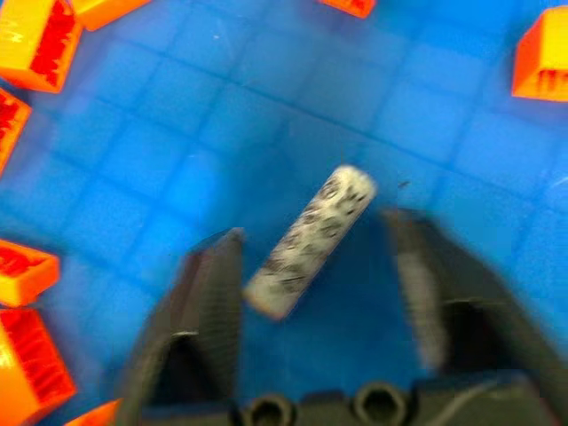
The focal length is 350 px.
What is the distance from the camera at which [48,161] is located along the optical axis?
0.437 feet

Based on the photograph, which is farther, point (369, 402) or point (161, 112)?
point (161, 112)

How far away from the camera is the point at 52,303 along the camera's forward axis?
11.9cm

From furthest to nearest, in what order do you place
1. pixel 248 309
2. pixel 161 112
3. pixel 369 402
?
pixel 161 112
pixel 248 309
pixel 369 402

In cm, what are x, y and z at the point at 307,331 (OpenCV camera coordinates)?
(0.8, 3.5, 10.4)

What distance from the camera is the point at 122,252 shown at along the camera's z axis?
122 mm

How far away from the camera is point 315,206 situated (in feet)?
0.353

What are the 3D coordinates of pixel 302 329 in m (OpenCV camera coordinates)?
(0.007, 0.035, 0.104)

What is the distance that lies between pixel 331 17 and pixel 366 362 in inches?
4.79

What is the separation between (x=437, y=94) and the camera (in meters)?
0.120

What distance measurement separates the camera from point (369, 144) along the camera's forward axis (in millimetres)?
120

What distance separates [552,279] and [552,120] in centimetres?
5.2

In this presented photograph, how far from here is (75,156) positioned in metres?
0.133

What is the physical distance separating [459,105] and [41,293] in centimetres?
15.7

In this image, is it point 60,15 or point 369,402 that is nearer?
point 369,402

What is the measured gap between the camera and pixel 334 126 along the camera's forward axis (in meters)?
0.123

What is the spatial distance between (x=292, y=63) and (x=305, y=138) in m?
0.031

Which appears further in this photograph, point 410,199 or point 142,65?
point 142,65

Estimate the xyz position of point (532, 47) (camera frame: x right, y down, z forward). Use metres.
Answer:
(0.079, -0.052, 0.109)

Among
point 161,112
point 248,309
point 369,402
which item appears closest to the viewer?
point 369,402

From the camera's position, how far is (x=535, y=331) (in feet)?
0.199

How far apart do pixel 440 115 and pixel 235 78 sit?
0.075m
